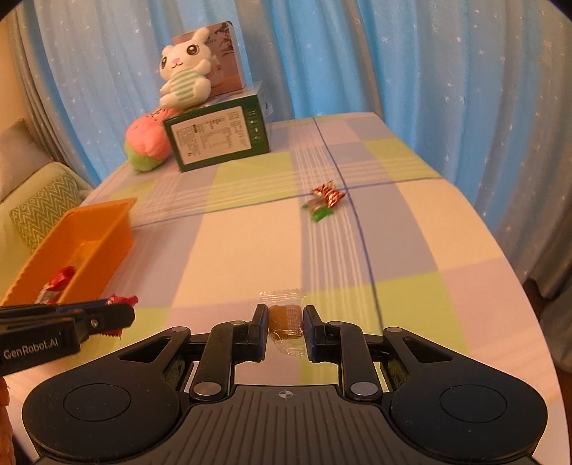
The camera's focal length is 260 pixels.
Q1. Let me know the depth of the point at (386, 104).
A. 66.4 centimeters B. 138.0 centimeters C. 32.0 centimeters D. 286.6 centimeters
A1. A. 66.4 centimeters

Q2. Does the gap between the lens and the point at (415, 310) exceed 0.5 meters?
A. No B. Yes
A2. A. No

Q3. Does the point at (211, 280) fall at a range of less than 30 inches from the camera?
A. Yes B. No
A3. A. Yes

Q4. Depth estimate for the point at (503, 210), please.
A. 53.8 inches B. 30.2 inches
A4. B. 30.2 inches

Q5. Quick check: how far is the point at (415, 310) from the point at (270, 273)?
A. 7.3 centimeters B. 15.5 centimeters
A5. B. 15.5 centimeters

